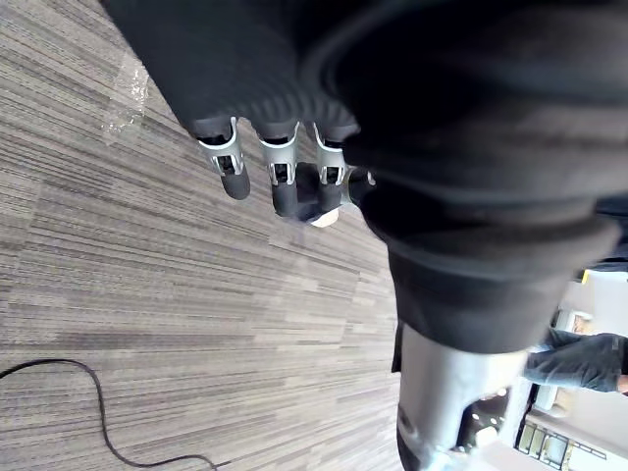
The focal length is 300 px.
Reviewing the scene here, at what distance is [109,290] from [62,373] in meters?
0.158

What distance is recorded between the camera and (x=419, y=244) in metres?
0.063

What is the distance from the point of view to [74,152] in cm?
47.0

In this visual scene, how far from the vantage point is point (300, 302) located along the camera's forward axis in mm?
892

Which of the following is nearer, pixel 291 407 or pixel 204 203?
pixel 204 203

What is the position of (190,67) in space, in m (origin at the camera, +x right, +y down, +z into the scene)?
(-0.033, -0.046, 0.075)

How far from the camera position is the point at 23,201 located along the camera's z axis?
44.0 centimetres

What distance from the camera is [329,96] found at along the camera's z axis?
0.240 ft

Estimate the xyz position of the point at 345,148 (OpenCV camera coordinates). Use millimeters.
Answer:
(6, -25, 73)

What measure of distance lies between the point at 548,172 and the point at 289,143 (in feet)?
0.365

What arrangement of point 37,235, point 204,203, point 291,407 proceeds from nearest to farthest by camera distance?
point 37,235 → point 204,203 → point 291,407

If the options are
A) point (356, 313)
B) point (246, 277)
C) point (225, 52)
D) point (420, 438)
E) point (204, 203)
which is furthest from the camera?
point (356, 313)

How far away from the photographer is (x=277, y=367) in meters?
0.874

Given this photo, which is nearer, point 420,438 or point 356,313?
point 420,438

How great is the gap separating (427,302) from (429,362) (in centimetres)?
2.8

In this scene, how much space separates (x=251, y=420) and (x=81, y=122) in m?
0.811

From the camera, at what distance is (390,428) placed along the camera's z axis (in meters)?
1.507

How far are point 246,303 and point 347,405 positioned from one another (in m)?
0.708

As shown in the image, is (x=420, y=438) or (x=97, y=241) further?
(x=97, y=241)

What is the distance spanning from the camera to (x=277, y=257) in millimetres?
797

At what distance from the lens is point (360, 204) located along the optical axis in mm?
79

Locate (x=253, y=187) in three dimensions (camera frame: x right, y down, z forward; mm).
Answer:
(-163, -143, 707)

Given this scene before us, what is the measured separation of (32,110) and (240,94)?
21.69 inches
